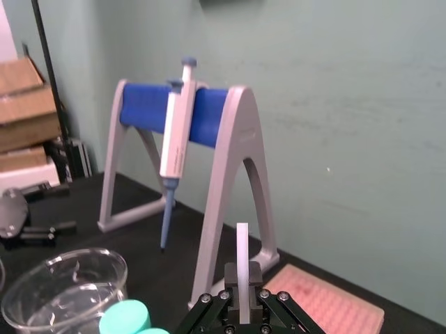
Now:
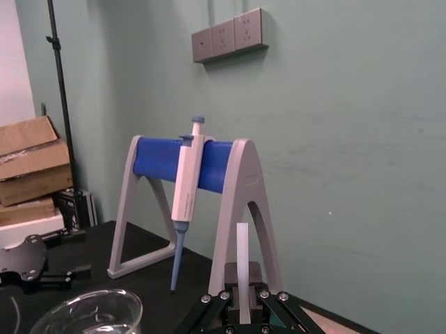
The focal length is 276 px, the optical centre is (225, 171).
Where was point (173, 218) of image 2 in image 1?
[161, 173]
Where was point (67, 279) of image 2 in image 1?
[51, 236]
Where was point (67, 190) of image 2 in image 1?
[59, 138]
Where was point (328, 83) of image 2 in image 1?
[339, 26]
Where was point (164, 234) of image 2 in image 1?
[156, 186]
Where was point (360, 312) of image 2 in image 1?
[349, 265]
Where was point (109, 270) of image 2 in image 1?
[99, 223]
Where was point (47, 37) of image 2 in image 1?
out of view
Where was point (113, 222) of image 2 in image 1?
[102, 174]
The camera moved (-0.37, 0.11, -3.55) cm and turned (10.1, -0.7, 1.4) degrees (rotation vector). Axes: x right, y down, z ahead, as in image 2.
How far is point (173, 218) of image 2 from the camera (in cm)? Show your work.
Match in image 1: (161, 173)
Lens distortion: small
Without the rotation = (161, 173) rotated by (-10.1, 0.7, -1.4) degrees = (164, 224)
Parallax in x = 164 - 173 = -9 px, too small to triangulate
Estimated depth ≈ 37.3 cm
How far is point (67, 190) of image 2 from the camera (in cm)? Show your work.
Match in image 1: (59, 138)
Lens distortion: small
Without the rotation = (59, 138) rotated by (-10.1, 0.7, -1.4) degrees = (64, 191)
Parallax in x = 64 - 67 = -3 px, too small to triangulate
Estimated depth ≈ 169.3 cm
